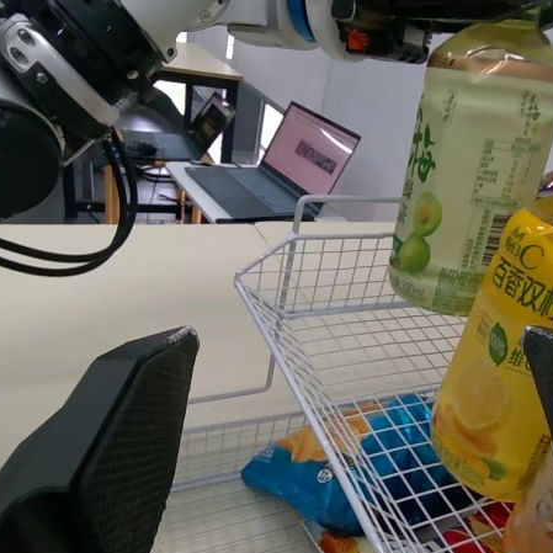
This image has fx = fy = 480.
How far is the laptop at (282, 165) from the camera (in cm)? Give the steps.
Physical size: about 33.3 cm
Edge pixels: (221, 205), (342, 127)
Size in pixels = sqrt((342 - 221)^2 + (205 - 127)^2) = 144 px
Depth = focal length * physical size / size in pixels = 480 * 33.3 / 144 = 111.0 cm
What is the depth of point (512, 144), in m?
0.205
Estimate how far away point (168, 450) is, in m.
0.084
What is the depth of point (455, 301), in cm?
24.0
